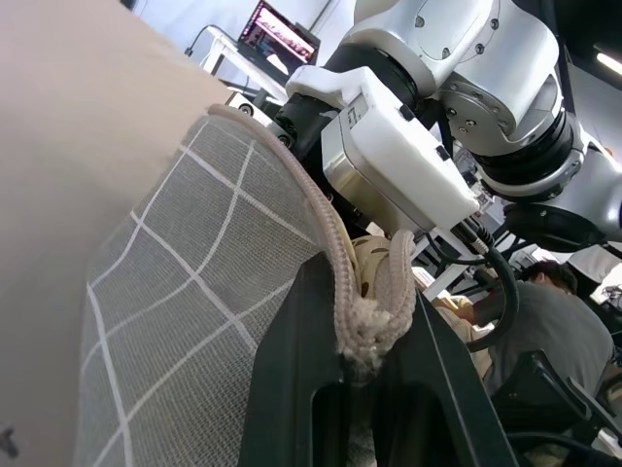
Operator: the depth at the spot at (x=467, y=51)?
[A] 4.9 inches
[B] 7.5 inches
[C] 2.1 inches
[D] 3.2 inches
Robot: B
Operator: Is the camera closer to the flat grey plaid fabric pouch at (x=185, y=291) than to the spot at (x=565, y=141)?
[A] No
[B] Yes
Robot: B
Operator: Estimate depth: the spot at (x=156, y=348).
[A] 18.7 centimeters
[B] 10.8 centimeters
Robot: B
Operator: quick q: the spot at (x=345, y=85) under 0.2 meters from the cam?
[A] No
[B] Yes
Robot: B
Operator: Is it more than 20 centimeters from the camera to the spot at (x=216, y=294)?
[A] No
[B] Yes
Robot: A
